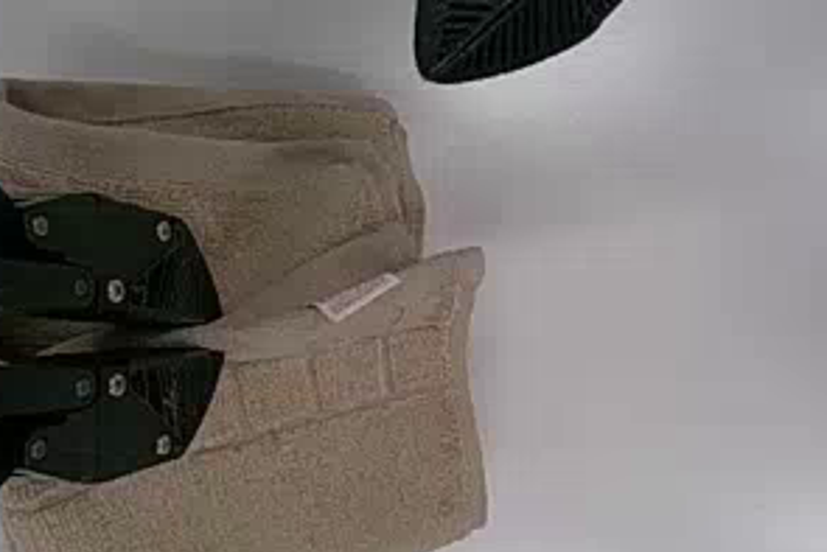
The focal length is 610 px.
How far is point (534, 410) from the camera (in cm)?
34.1
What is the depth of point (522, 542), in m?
0.349
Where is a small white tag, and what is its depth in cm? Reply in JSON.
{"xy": [340, 306], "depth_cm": 23.7}
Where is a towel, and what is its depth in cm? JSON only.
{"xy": [320, 486], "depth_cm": 25.5}
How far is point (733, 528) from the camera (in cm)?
41.5
